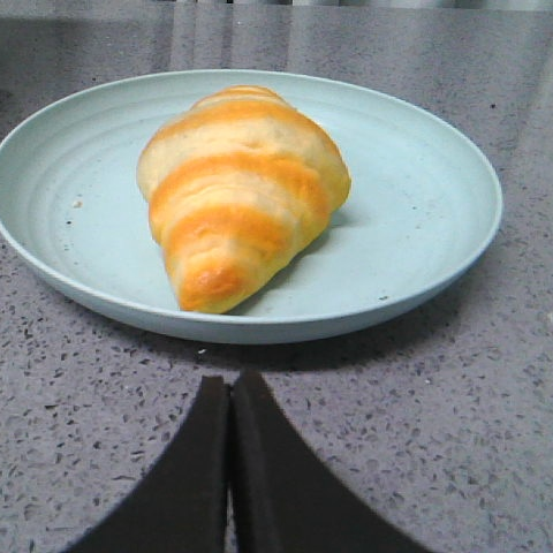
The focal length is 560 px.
### I'd like to know the width of the bread. Report lengths in cm.
around 7.6 cm

### Find the real distance, not the image one, between the bread @ [236, 190] and the pale green plate @ [36, 196]. Report lengths in cm.
around 9.7 cm

### Give me the depth of the pale green plate. Report lengths in cm.
around 24.1 cm

